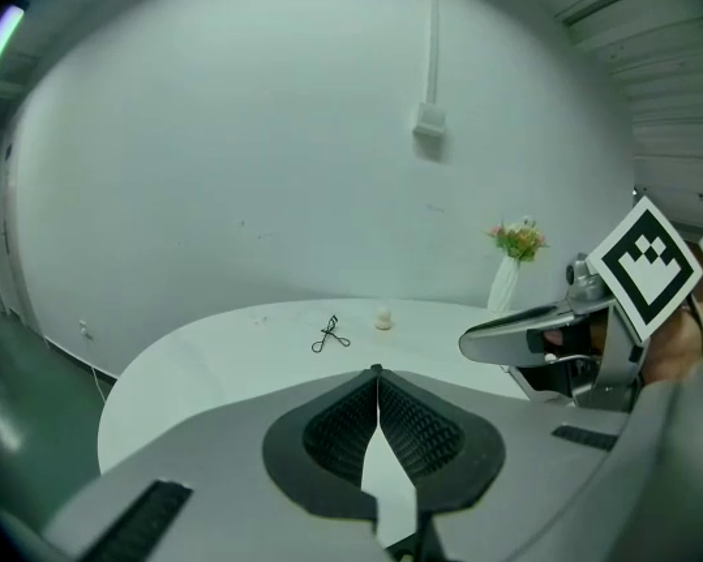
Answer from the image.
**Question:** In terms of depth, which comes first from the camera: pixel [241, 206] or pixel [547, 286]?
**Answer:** pixel [241, 206]

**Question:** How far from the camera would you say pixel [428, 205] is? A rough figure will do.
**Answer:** 55cm

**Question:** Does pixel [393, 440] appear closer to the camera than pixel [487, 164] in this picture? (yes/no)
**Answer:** yes

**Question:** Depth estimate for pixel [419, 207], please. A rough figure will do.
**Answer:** 56cm

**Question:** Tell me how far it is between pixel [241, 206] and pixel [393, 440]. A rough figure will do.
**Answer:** 64cm

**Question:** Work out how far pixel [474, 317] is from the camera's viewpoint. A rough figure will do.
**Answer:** 55cm

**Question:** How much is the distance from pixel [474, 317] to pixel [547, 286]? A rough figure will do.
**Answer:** 57cm

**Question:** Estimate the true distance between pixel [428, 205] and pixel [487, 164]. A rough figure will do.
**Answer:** 27cm

